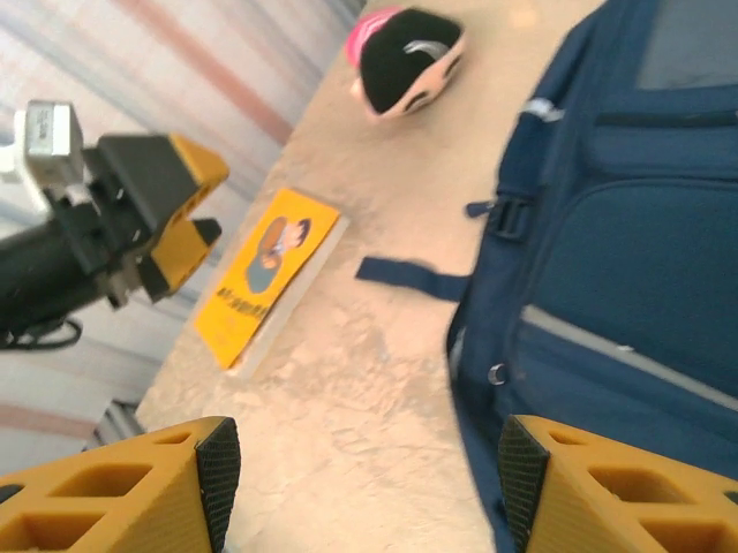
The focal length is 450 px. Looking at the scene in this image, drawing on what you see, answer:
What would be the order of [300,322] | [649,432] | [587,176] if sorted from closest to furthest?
[649,432]
[587,176]
[300,322]

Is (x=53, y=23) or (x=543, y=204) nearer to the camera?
(x=543, y=204)

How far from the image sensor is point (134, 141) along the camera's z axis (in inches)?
9.13

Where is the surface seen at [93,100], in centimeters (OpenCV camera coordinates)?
(-33.8, -21.3, 54.4)

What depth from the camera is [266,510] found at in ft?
1.322

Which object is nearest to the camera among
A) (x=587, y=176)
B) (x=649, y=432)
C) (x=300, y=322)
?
(x=649, y=432)

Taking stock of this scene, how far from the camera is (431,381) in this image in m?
0.360

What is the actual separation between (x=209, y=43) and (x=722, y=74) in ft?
1.941

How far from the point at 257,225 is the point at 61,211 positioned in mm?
356

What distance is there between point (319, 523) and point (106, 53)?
22.70 inches

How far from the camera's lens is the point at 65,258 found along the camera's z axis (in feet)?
0.758

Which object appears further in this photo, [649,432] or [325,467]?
[325,467]

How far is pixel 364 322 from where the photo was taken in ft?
1.404

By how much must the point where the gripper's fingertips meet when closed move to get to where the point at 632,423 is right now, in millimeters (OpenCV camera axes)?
(127, 37, 125)

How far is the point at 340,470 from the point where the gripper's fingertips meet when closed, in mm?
310

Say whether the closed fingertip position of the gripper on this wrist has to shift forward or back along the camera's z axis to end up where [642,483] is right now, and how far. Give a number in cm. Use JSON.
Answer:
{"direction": "back", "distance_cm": 2.3}

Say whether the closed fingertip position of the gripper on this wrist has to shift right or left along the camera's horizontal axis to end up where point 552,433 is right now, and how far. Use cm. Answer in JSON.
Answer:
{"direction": "right", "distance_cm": 3.2}

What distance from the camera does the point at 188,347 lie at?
589 millimetres

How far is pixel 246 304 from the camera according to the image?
1.711 ft

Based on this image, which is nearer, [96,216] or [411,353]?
[96,216]

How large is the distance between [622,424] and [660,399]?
0.022 meters

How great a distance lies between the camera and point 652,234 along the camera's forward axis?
25.4 cm

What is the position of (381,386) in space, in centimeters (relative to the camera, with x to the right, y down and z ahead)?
(0.9, 9.5, 38.7)

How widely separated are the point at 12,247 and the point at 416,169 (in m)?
0.351

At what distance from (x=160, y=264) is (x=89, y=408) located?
0.435 m

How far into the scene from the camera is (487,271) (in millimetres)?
338

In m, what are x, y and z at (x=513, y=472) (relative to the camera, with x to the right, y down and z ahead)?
(0.028, 0.038, 0.087)
